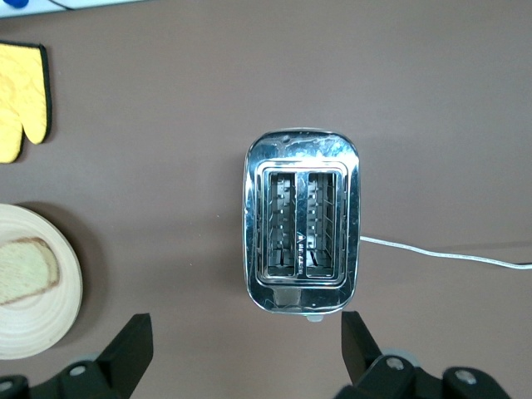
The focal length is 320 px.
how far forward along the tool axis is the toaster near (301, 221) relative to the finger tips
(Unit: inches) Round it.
Around 10 in.

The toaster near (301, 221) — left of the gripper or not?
No.

